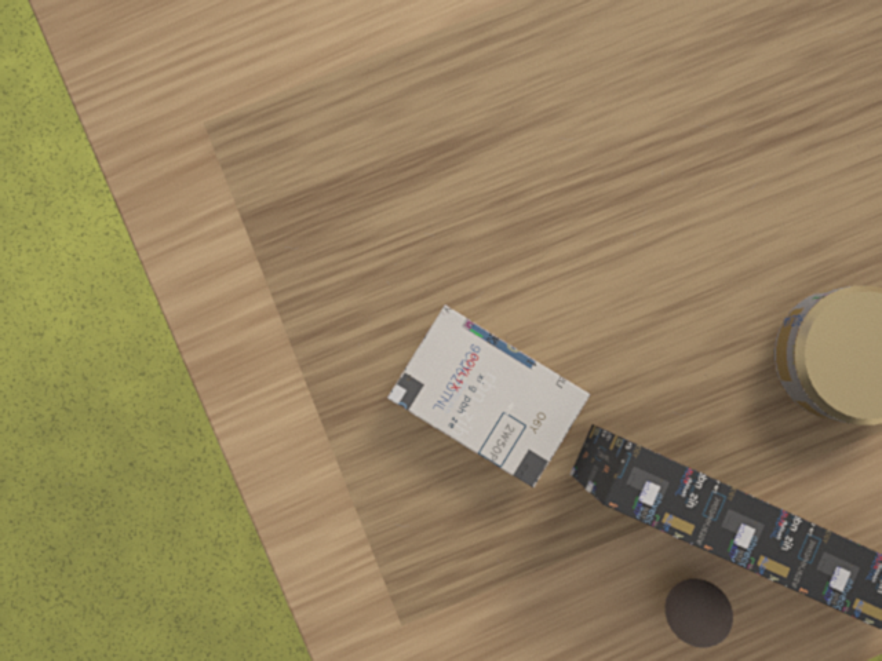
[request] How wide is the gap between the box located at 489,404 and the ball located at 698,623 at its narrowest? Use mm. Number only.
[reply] 109
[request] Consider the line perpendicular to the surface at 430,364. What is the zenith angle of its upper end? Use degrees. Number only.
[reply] 0
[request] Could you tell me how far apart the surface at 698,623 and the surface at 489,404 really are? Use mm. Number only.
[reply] 177
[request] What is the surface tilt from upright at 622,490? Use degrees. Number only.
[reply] 90
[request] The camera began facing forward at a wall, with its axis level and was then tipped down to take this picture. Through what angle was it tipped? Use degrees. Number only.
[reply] 88
